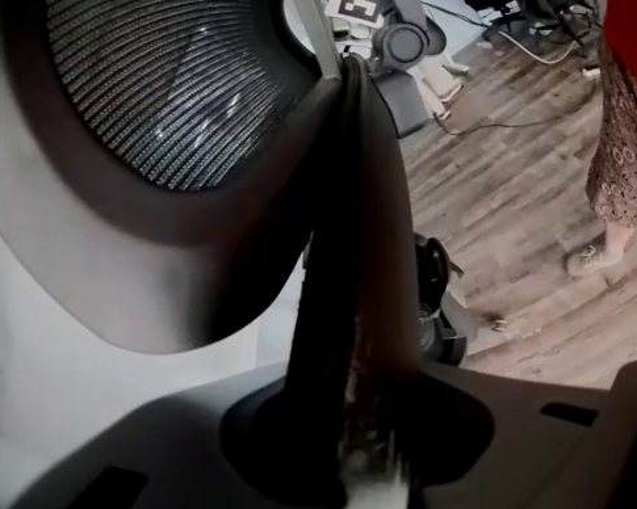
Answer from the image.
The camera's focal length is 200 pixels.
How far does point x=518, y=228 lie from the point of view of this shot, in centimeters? Depth: 64.0 centimeters.
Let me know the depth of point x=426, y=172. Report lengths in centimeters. The camera is 123.6 centimeters from point x=426, y=172.
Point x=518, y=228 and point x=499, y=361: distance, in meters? That's roughly 0.617 meters.
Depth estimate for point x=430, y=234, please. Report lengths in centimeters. Roughly 106.2 centimeters.
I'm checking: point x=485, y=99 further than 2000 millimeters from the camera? No
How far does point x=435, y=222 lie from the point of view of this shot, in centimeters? Depth: 105.7 centimeters.
